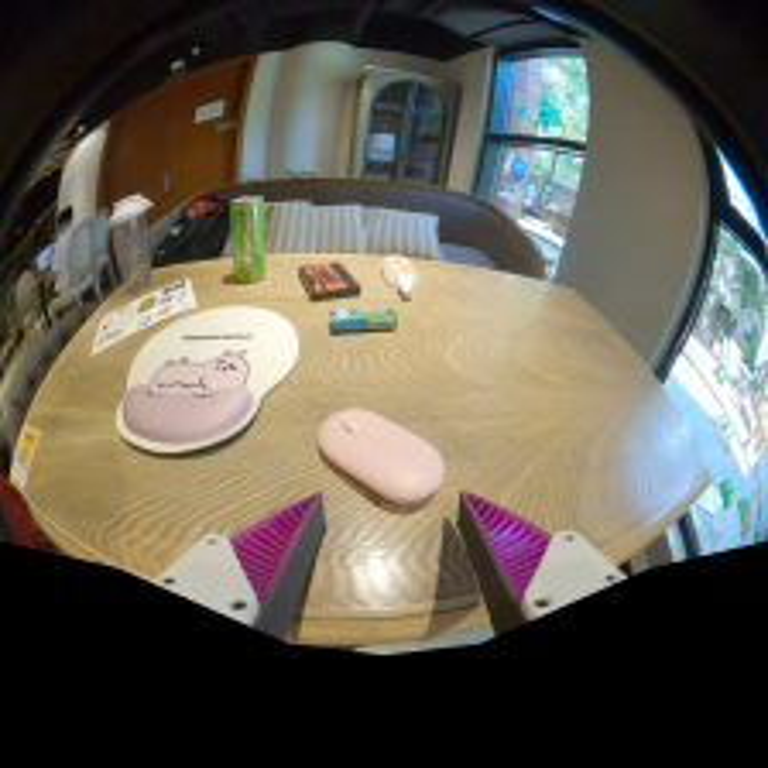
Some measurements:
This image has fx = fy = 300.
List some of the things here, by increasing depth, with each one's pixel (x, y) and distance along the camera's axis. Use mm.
1. pink computer mouse: [385, 457], 221 mm
2. mouse pad: [200, 382], 272 mm
3. blue green battery pack: [344, 320], 355 mm
4. green can: [245, 214], 373 mm
5. black backpack: [200, 238], 1036 mm
6. striped cushion: [289, 228], 1081 mm
7. striped cushion: [337, 228], 1125 mm
8. striped cushion: [389, 231], 1155 mm

